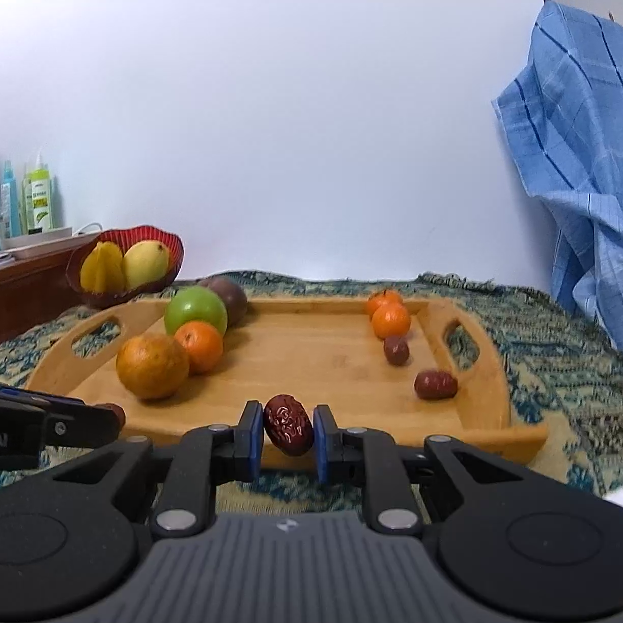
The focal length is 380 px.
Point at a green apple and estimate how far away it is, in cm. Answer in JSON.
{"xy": [192, 304], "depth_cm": 32.1}
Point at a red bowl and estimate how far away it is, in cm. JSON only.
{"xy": [74, 266], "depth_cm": 59.8}
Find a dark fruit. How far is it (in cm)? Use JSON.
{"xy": [433, 384], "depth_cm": 24.1}
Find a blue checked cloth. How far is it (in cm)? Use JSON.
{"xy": [586, 149], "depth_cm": 48.7}
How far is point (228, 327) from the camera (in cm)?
39.5
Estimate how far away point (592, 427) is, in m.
0.199
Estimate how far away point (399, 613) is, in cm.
3.6
